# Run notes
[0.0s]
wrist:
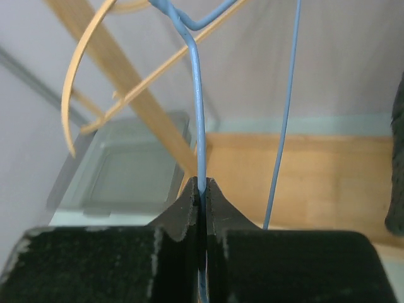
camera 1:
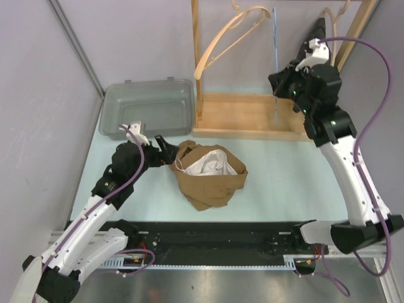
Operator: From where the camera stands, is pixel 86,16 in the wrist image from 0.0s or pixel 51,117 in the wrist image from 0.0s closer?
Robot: pixel 86,16 in the wrist image from 0.0s
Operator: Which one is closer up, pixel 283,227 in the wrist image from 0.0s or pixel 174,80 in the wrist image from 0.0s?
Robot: pixel 283,227 in the wrist image from 0.0s
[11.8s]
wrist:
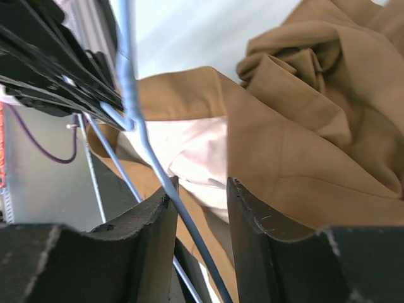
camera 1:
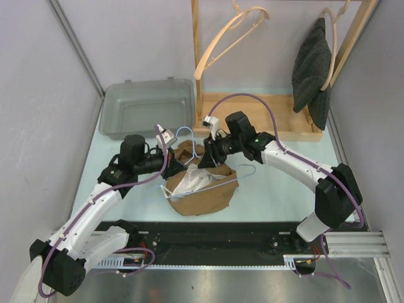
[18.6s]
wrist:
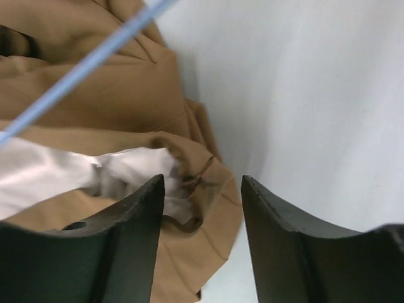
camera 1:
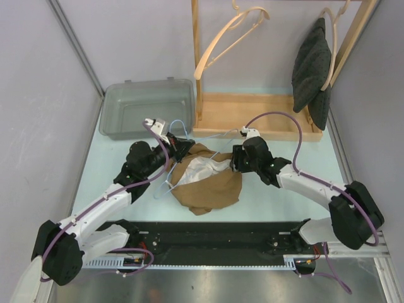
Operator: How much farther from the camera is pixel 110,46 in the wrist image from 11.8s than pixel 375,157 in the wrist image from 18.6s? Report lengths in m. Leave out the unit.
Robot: 0.291
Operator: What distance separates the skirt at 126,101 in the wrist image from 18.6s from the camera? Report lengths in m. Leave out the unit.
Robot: 0.188
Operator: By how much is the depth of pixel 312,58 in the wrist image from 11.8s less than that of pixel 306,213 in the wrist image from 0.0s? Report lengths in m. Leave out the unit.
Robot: 0.302
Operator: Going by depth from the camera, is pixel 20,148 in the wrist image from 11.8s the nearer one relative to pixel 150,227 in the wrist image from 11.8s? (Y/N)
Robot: N
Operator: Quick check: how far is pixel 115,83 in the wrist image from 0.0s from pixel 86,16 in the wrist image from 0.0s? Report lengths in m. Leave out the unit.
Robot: 0.096
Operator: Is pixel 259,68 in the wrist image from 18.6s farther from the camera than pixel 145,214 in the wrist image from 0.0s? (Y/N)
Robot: N
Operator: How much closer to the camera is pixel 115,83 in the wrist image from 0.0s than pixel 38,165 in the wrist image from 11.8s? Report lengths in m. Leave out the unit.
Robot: 0.204
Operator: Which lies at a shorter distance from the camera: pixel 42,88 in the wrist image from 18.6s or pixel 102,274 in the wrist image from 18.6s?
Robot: pixel 102,274 in the wrist image from 18.6s
